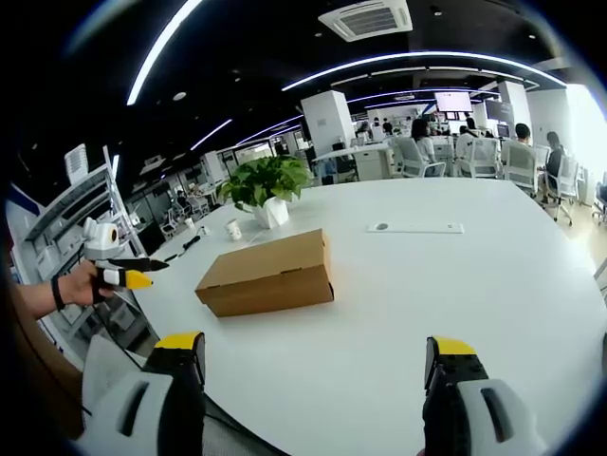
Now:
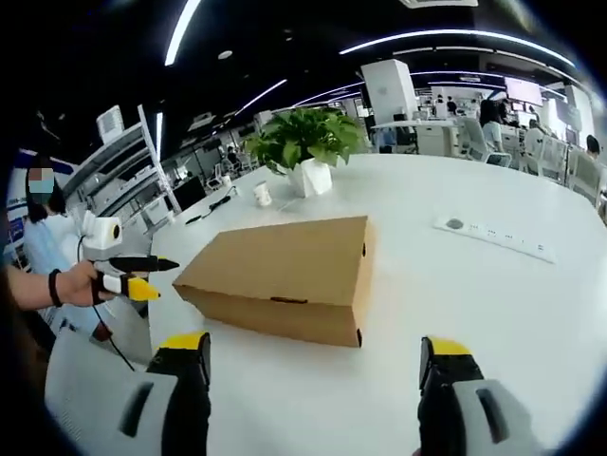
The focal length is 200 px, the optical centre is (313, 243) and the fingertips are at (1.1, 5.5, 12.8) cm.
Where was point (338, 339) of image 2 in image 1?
[316, 295]
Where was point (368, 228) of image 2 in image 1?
[323, 234]
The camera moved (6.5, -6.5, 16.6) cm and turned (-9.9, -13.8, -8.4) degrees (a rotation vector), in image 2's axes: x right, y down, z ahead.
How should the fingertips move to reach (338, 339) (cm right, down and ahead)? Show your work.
In image 1: (316, 295)
Lens distortion: too large to triangulate
Depth by eye ≈ 20.6 cm
Right of the camera ≈ 2.7 cm
Down from the camera ≈ 10.8 cm
Offset = (right, down, depth) - fingertips = (2.7, 10.8, 20.6) - (1.1, 5.5, 12.8) = (1.6, 5.3, 7.8) cm
Would the fingertips close on that exact spot? no
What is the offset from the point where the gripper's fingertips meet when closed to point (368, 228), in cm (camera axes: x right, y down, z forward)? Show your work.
In image 1: (323, 234)
Lens distortion: small
With the camera's turn undone = (323, 234) rotated by (9.9, 13.8, 8.4) degrees = (378, 203)
Disparity in y = 203 - 228 = -25 px
Pixels from centre = 203 - 243 = -40 px
Depth = (focal length × move down - pixels from centre × move ahead) / disparity = (200 × (-6.5) - (-40) × 16.6) / (-25) = (-1300 - (-664)) / (-25) = -636 / (-25) = 25.4 cm
Right of the camera ≈ 7.2 cm
Down from the camera ≈ -2.0 cm
Offset = (right, down, depth) - fingertips = (7.2, -2.0, 25.4) - (1.1, 5.5, 12.8) = (6.1, -7.5, 12.6) cm
Would the fingertips close on that exact spot? no
